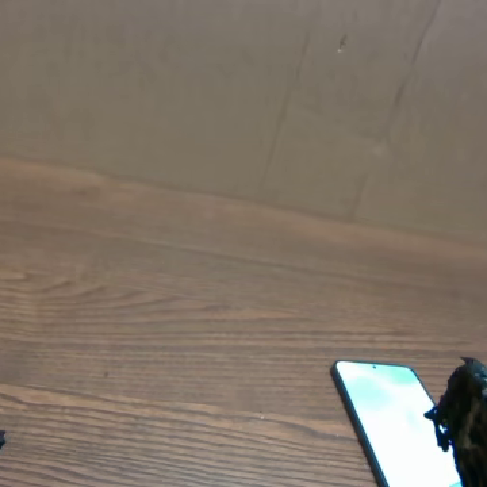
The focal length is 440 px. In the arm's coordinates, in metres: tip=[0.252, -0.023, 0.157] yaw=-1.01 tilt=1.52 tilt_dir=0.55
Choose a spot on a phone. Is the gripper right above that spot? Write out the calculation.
Phone: pixel (384, 394)
Where the gripper would land: below the image
Offset right in the image ≈ 0.183 m
Offset up in the image ≈ 0.178 m
Image right, in the arm's axes = (cos(yaw), sin(yaw)) = (cos(-1.01), sin(-1.01)) = (0.532, -0.847)
Image up, in the arm's axes = (-sin(yaw), cos(yaw)) = (0.847, 0.532)
Move = offset right × image right + offset up × image up = 0.183 × (0.532, -0.847) + 0.178 × (0.847, 0.532) = (0.248, -0.060) m
Target = tip + move = (0.252, -0.023) + (0.248, -0.060) = (0.500, -0.083) m
Distance to move = √(0.248² + (-0.060)²) = 0.255 m
Lined up (within 0.02 m)? 0.255 ≥ 0.02, so no
